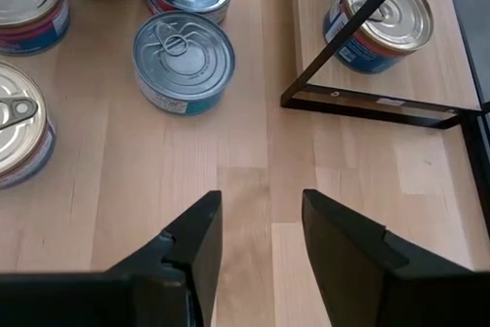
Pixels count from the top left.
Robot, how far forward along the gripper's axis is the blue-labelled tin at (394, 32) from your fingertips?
About 18.3 centimeters, forward only.

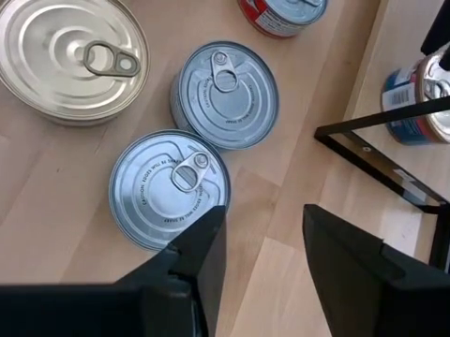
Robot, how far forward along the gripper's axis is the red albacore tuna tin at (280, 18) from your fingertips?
About 20.5 centimeters, forward only.

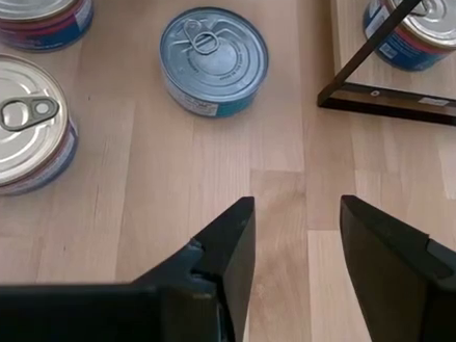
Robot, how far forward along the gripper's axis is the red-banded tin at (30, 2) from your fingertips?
About 15.5 centimeters, forward only.

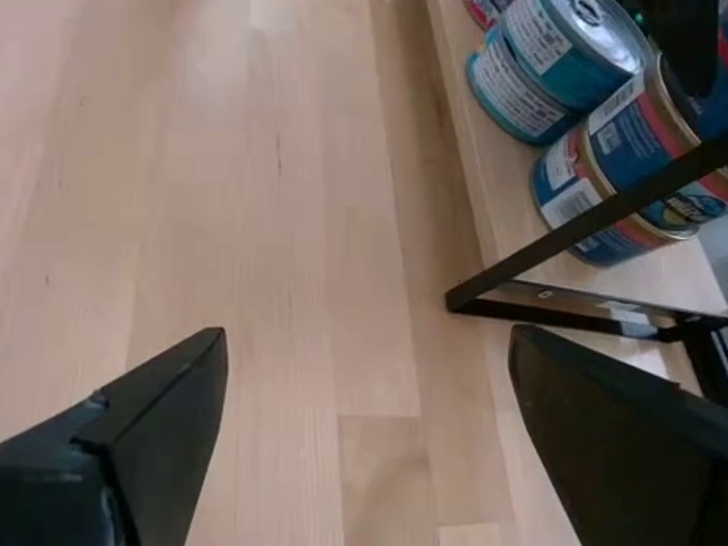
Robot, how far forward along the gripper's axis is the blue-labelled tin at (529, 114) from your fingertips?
About 20.7 centimeters, forward only.

